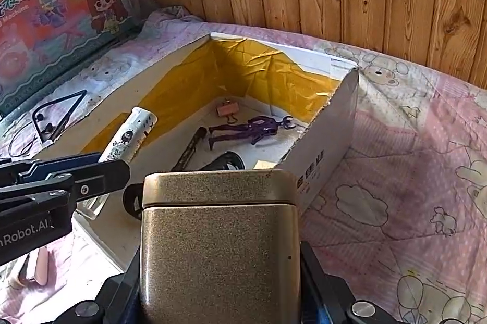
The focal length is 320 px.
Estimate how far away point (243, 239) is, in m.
0.09
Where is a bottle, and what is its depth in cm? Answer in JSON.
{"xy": [134, 135], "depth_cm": 20.4}
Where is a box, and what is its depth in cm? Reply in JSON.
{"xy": [329, 129], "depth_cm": 29.0}
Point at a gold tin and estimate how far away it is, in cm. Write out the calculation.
Pixel: (219, 254)
Endpoints: (140, 262), (299, 258)
Size in pixels = sqrt((299 - 140)**2 + (262 - 258)**2) = 159 px
True size ~ 4.5 cm
Depth = focal length * true size / size in pixels = 320 * 4.5 / 159 = 9.1 cm
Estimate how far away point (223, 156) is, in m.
0.38
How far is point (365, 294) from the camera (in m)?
0.26
